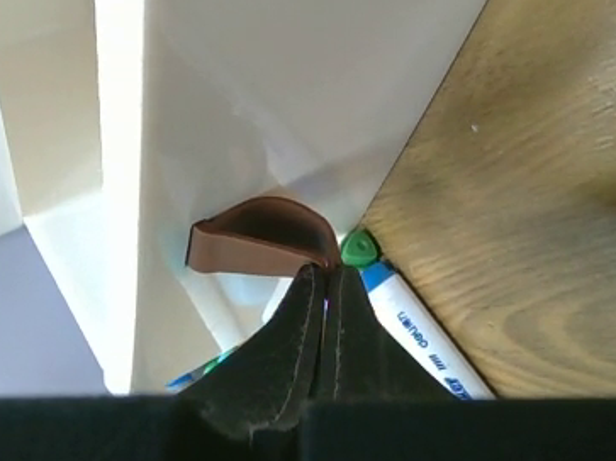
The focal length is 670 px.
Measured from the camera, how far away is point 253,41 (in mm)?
99

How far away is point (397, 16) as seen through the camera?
0.381 feet

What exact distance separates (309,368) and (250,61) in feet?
0.15

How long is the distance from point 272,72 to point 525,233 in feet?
0.24

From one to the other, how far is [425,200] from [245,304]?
0.06 metres

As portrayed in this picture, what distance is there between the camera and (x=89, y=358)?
36.58 inches

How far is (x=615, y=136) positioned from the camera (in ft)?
0.39

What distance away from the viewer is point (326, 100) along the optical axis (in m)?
0.13

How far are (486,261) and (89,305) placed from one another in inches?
5.92

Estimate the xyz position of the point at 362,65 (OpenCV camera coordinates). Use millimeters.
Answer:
(10, -31, 124)

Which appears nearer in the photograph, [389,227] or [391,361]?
[391,361]

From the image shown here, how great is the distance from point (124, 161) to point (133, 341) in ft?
0.23

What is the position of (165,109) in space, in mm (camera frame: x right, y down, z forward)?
(-21, -18, 100)

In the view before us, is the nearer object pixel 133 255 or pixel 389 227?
pixel 133 255

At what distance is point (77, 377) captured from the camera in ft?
3.02

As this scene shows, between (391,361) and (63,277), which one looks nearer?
(391,361)

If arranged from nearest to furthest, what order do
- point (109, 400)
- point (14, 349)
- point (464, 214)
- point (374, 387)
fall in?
point (109, 400) < point (374, 387) < point (464, 214) < point (14, 349)

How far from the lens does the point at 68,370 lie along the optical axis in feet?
3.01

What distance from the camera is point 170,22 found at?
0.09m

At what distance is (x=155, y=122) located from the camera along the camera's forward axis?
0.334ft

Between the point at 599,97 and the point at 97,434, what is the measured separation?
0.11 metres

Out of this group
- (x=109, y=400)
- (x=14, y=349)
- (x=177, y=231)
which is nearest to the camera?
(x=109, y=400)

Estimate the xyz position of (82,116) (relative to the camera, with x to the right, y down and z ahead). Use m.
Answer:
(-0.077, -0.039, 0.232)
